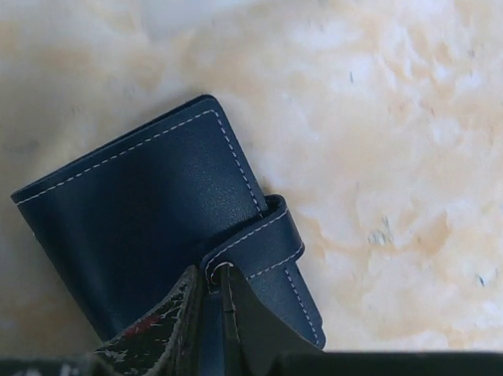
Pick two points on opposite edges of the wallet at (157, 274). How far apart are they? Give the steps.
True size: about 8.0 cm
Endpoints: (84, 314), (286, 207)
Size in the image = sqrt((286 - 84)^2 + (314 - 207)^2) = 229 px
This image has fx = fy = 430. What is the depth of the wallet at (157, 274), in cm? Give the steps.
Distance = focal length * true size / size in the image = 430 * 8.0 / 229 = 15.0 cm
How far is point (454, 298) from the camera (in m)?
0.19
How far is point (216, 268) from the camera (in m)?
0.15
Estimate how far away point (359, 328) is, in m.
0.19
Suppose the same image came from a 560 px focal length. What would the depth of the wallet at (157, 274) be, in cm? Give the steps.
Distance = focal length * true size / size in the image = 560 * 8.0 / 229 = 19.6 cm
